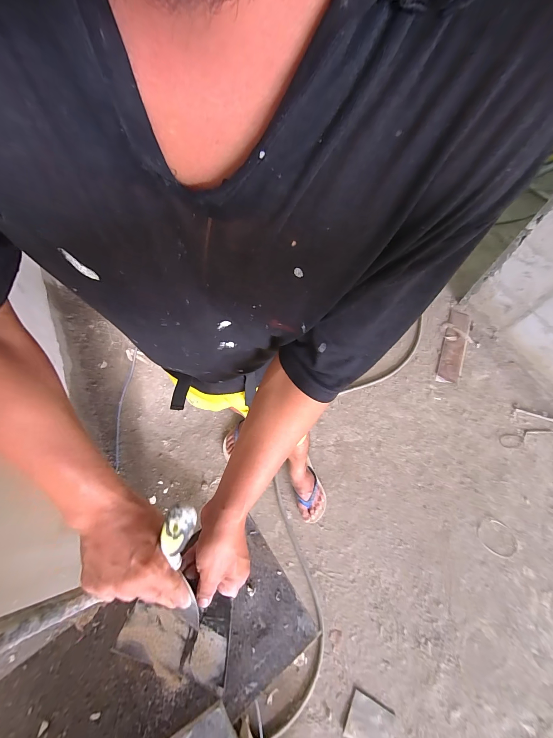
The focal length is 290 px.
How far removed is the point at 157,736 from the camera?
1.078ft

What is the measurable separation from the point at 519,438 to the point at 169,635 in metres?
1.642

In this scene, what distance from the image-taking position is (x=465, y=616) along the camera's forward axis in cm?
102.3

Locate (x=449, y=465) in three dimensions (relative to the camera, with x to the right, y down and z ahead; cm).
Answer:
(77.7, 43.2, 127.9)

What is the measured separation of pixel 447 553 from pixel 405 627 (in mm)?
309

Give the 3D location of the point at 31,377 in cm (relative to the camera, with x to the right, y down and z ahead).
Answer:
(-23.5, 0.8, 27.4)

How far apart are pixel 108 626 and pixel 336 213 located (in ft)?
1.758

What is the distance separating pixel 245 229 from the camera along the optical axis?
0.177 metres

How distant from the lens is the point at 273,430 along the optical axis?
35.1 cm

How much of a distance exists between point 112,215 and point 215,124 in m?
0.080

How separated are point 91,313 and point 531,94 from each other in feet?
6.073

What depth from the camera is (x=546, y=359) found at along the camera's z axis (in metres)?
1.395

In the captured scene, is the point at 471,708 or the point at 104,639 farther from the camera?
the point at 471,708

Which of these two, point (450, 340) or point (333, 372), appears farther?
point (450, 340)

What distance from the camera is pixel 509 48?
12.5 centimetres

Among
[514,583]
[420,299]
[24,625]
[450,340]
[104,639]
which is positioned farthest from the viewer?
[450,340]

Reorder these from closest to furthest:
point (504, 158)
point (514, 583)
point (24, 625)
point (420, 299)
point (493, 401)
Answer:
point (504, 158), point (420, 299), point (24, 625), point (514, 583), point (493, 401)

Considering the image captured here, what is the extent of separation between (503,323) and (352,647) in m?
1.501

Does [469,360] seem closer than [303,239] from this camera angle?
No

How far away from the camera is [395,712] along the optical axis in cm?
92.0

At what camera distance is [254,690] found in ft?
1.149

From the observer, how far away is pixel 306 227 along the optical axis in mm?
178

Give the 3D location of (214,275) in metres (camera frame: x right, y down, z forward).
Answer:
(-0.048, -0.072, 0.220)
